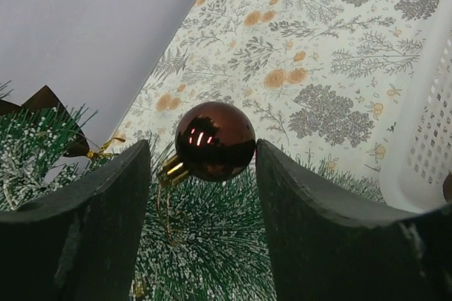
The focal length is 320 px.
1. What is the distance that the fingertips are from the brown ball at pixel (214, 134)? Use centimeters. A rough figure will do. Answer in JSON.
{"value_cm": 1}
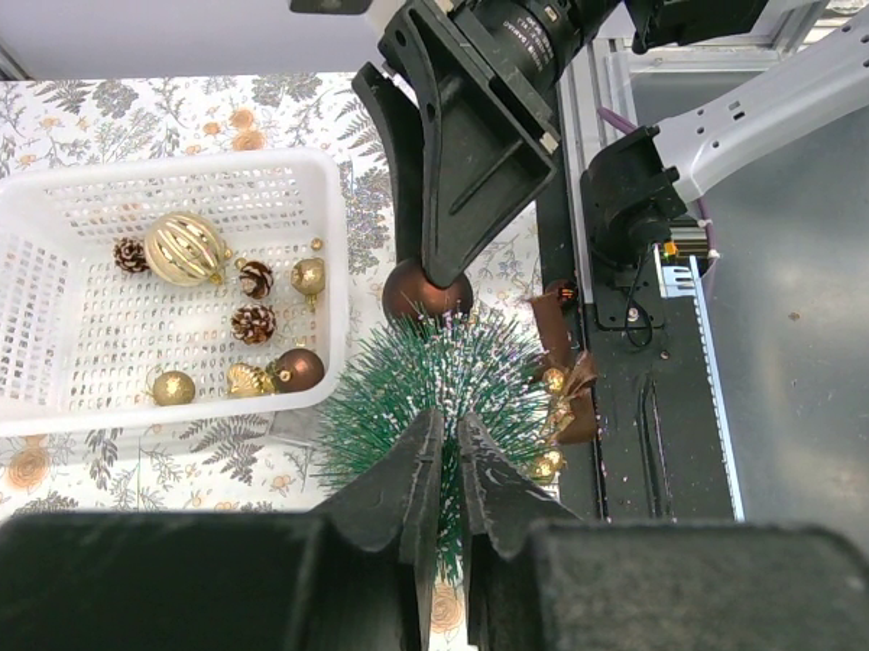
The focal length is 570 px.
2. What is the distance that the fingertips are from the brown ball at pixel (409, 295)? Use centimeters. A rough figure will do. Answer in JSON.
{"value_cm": 14}
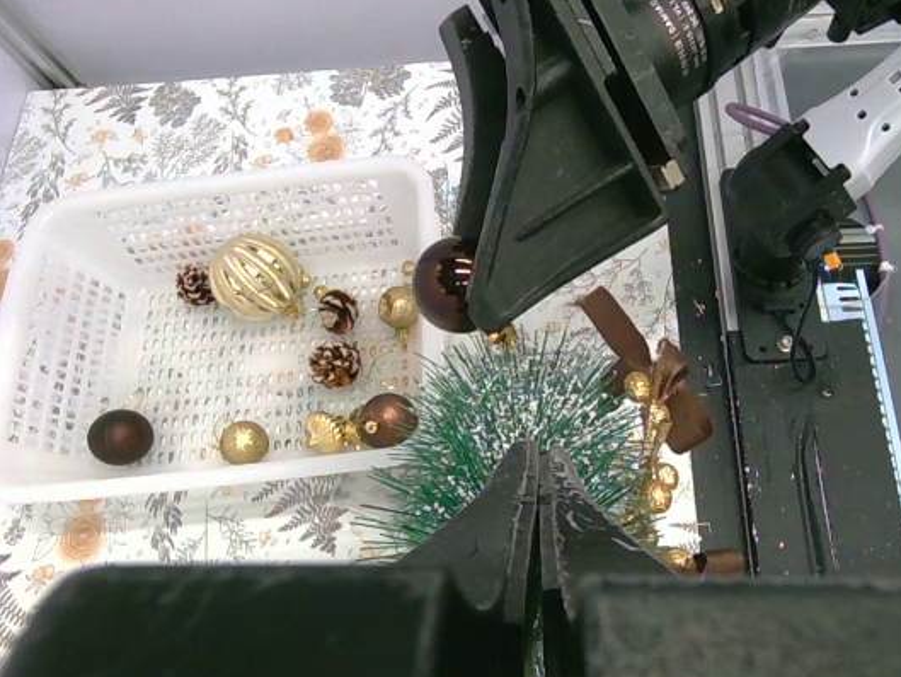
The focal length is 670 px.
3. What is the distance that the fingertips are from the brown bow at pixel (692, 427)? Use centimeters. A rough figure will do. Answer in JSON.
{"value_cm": 19}
